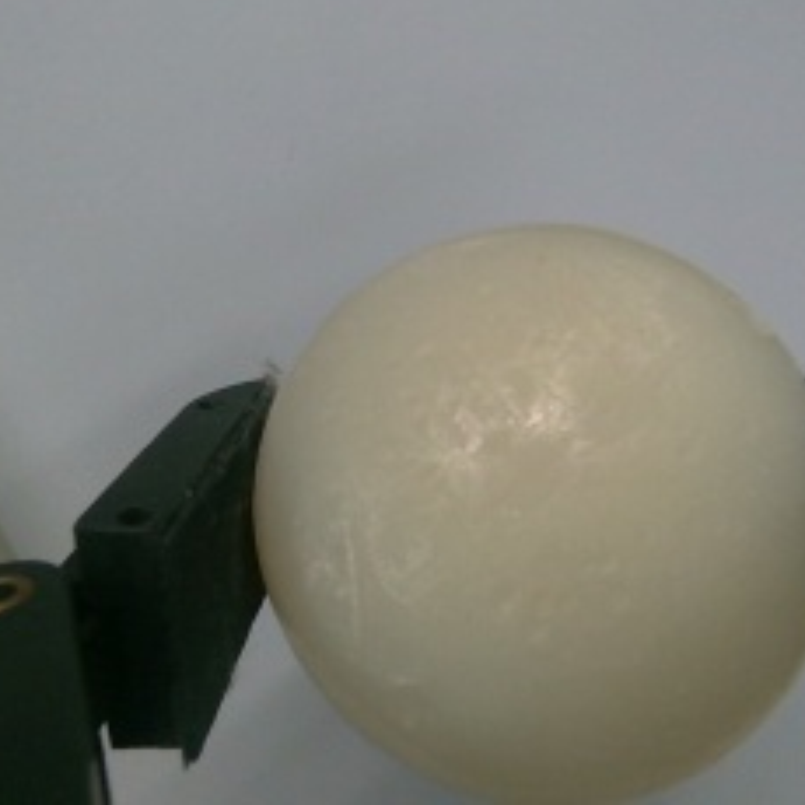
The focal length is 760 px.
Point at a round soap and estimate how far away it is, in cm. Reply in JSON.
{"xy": [551, 491], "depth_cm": 7.2}
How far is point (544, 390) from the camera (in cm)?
7.5
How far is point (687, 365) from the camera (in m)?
0.077
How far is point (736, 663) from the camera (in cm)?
7.2
